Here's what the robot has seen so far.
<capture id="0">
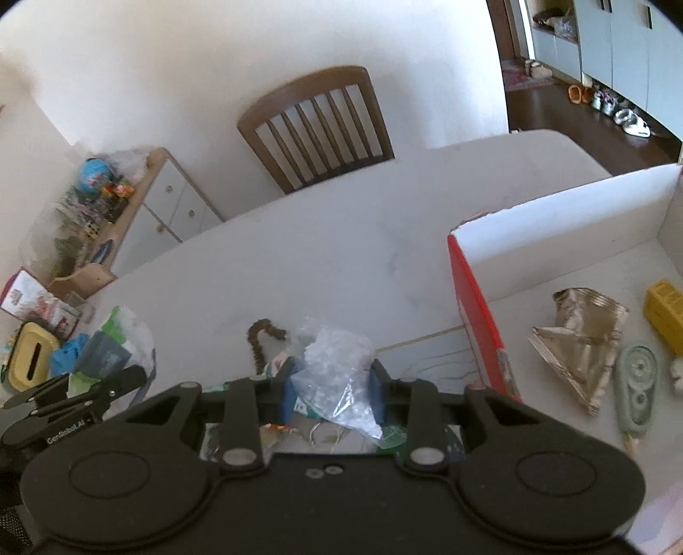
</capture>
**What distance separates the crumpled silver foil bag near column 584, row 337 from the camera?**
19 cm

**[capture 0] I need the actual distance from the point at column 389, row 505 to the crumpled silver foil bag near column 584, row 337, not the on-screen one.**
24 cm

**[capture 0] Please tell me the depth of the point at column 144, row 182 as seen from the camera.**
93 cm

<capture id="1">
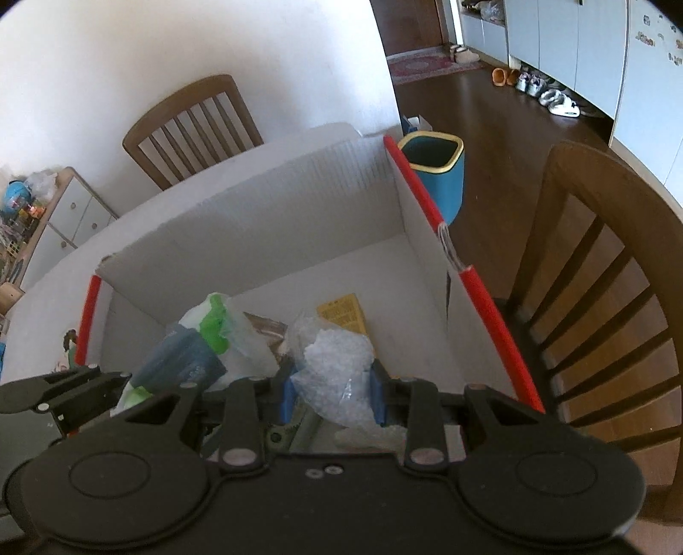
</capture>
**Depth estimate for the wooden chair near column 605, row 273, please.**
30 cm

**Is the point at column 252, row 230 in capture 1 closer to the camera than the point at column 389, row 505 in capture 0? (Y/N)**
N

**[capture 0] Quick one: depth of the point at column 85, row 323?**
62 cm

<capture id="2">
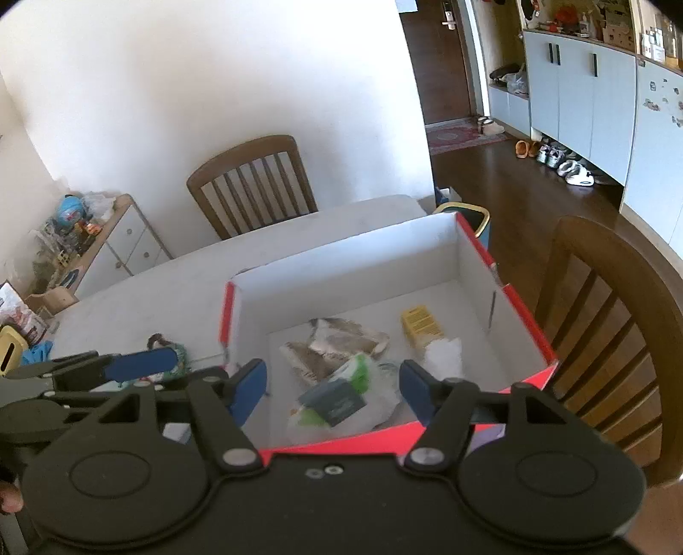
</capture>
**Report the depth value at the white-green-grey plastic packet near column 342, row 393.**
28 cm

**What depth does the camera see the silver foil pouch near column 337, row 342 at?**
35 cm

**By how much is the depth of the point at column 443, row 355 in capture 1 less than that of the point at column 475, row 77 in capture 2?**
200 cm

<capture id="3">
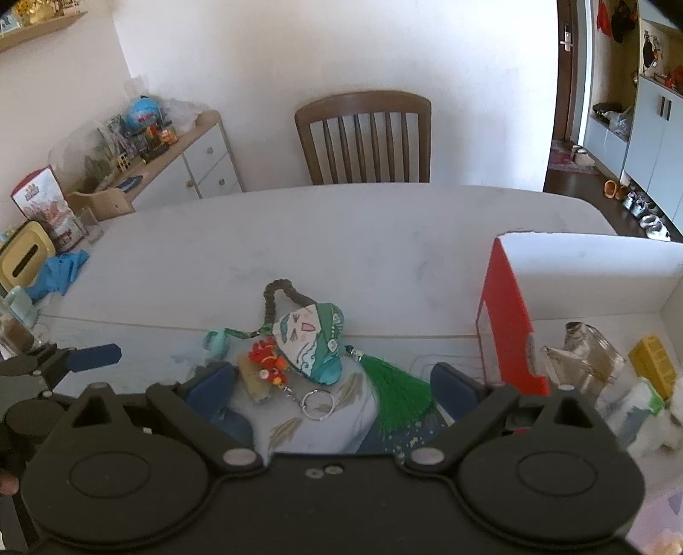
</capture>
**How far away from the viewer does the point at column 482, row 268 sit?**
36 cm

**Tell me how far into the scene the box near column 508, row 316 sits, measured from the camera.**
20 cm

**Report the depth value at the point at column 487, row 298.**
26 cm

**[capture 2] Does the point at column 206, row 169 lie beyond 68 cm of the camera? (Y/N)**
Y

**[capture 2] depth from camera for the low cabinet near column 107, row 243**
98 cm

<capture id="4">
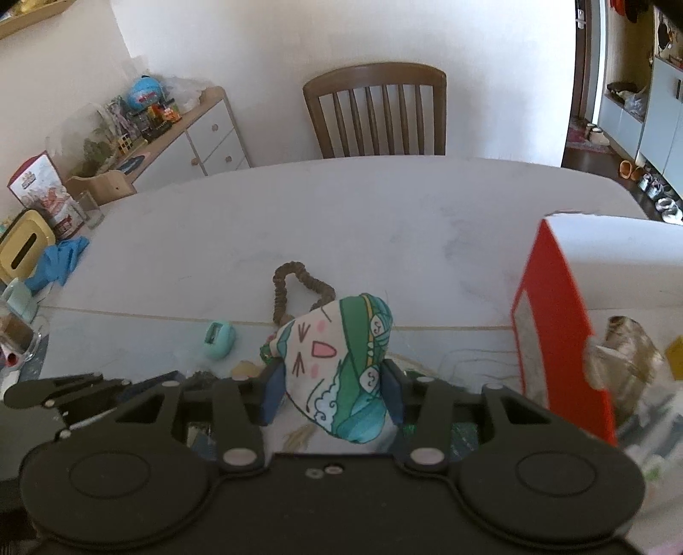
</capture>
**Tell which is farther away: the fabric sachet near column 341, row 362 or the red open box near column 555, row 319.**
The red open box

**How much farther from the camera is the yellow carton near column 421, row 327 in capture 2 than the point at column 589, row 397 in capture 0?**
15 cm

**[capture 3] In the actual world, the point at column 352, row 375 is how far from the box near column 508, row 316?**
15 cm

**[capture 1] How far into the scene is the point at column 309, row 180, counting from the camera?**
22 cm

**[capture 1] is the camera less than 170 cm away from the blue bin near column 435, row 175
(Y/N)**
Y

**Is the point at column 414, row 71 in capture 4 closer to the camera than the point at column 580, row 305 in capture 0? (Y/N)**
N

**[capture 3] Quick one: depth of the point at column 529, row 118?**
91 cm

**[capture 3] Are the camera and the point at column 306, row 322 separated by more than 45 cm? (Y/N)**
N

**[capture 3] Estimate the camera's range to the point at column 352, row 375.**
29 cm

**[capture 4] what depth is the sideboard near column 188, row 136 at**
82 cm

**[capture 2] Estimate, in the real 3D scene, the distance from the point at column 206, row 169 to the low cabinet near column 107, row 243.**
49 cm

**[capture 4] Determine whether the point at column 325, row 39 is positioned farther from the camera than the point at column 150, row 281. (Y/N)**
Y

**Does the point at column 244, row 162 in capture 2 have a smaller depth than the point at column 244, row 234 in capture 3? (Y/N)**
N

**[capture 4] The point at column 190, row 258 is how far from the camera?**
40 cm

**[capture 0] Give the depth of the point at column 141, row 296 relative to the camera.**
55 cm

